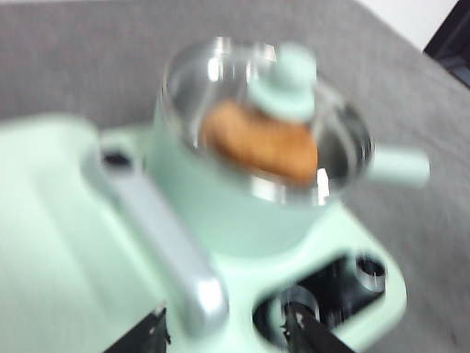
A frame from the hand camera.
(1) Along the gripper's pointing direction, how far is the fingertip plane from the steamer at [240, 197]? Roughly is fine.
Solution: 0.13 metres
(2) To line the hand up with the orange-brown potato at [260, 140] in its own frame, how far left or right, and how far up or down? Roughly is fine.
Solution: right by 0.02 metres, up by 0.02 metres
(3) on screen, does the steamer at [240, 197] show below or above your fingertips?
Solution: above
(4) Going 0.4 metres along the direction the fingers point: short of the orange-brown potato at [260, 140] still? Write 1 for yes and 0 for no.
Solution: 0
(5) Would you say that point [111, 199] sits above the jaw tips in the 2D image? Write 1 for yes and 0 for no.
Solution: 1
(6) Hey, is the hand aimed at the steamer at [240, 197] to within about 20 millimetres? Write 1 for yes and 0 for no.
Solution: 1
